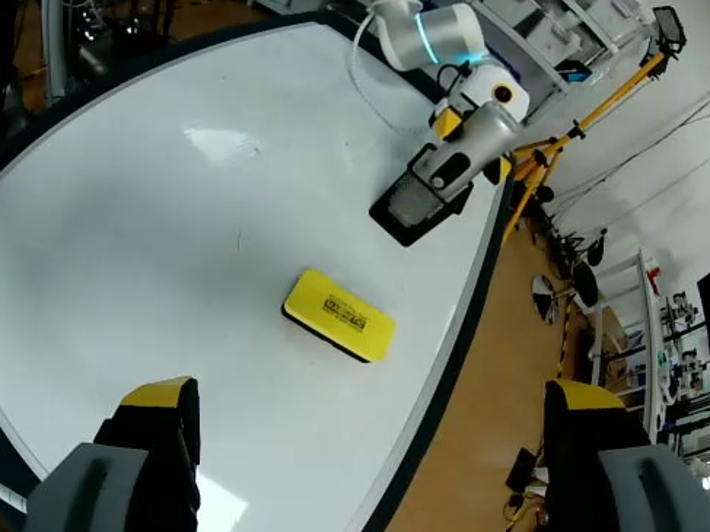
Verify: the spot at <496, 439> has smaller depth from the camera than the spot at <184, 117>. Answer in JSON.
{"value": false}
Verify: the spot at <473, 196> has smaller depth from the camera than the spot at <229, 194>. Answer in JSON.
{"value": false}
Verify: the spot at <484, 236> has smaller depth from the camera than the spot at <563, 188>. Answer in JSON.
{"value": true}
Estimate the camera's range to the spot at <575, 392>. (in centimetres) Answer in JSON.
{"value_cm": 7.1}
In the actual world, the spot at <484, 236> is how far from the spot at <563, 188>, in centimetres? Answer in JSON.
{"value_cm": 225.8}
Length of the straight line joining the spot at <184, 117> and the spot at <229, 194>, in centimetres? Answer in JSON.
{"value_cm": 14.0}
